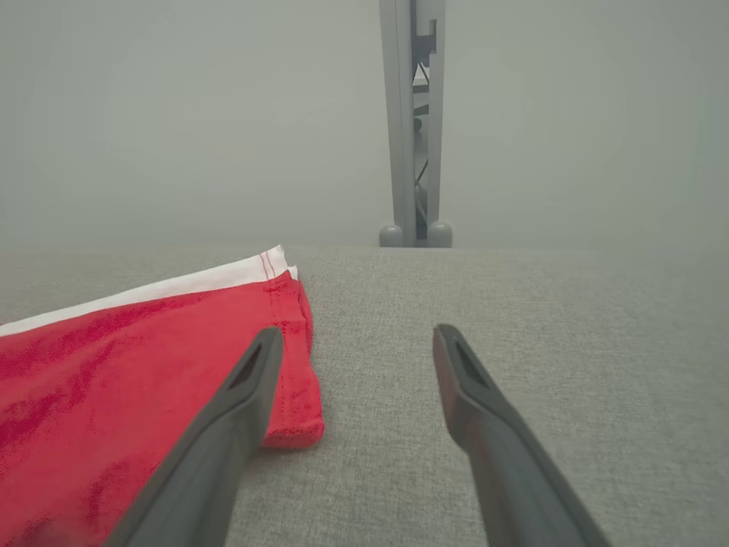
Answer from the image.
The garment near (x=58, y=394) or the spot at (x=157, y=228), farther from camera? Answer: It would be the spot at (x=157, y=228).
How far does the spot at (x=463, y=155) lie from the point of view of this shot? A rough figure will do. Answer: It's about 21 inches away.
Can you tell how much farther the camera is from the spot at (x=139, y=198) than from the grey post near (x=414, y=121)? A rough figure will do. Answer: That's about 5 inches.
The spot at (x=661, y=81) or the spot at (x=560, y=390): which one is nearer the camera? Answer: The spot at (x=560, y=390), by the look of it.
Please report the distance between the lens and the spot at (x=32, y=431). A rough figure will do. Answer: Approximately 7 inches.
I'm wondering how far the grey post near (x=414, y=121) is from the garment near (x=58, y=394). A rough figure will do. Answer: Approximately 19 inches.
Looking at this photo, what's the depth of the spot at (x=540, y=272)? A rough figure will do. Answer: Looks like 10 inches.
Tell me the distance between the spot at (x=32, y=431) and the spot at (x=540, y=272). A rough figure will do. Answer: It comes to 12 inches.
